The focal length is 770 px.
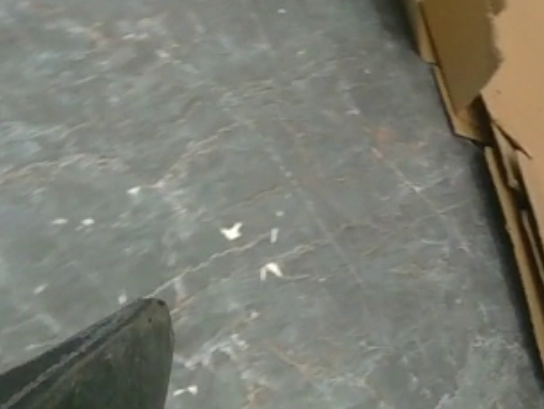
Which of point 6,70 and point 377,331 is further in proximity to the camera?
point 377,331

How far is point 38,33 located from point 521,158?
0.305 m

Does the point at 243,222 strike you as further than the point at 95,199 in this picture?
Yes

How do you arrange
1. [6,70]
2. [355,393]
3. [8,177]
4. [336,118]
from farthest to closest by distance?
[336,118] → [355,393] → [6,70] → [8,177]

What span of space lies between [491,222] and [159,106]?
22.5 cm

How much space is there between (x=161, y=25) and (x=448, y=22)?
0.206m

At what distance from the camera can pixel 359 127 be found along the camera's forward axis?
1.420ft

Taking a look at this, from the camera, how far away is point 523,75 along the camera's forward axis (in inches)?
22.57

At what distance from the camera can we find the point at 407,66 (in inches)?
19.34

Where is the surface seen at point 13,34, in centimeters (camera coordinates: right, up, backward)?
(-10.1, 6.7, -32.8)

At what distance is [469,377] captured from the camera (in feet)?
1.284

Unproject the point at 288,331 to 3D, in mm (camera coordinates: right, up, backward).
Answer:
(8, -55, -338)

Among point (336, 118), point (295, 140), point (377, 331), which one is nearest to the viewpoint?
point (377, 331)

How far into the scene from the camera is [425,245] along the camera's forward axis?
42.0cm

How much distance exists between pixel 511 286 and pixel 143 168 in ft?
0.779

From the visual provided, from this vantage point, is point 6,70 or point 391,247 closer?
point 6,70

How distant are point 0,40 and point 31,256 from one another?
0.301ft

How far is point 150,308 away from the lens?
14.5 centimetres

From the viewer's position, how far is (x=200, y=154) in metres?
0.356

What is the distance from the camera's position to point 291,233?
0.366m

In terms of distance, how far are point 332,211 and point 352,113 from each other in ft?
0.244

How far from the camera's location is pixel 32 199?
0.980 feet

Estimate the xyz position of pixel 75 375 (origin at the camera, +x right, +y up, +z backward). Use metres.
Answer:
(-0.026, -0.023, -0.110)
